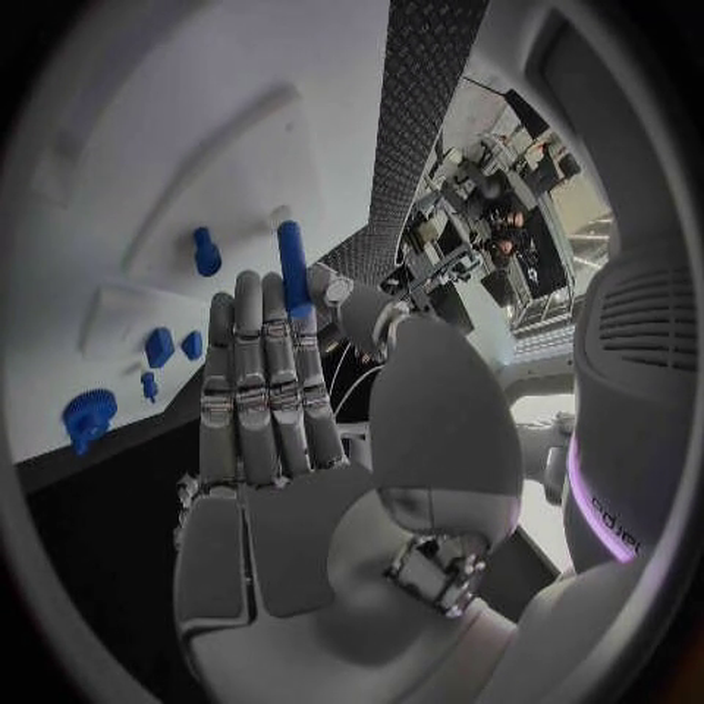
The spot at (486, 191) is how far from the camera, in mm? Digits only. 1569
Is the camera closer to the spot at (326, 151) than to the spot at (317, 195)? yes
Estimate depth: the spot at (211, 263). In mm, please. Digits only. 79
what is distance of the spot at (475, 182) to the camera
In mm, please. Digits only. 1593
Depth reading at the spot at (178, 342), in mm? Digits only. 140
